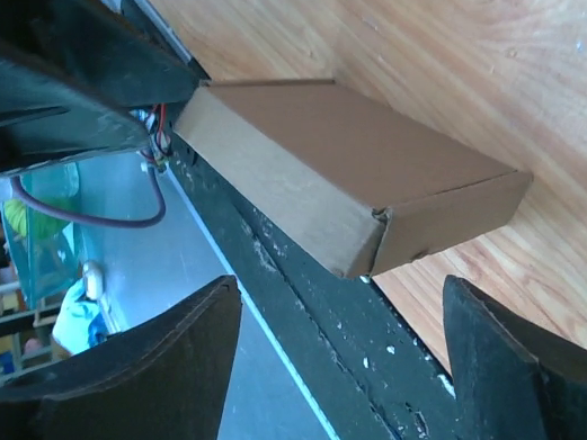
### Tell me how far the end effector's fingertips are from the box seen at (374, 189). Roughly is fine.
4cm

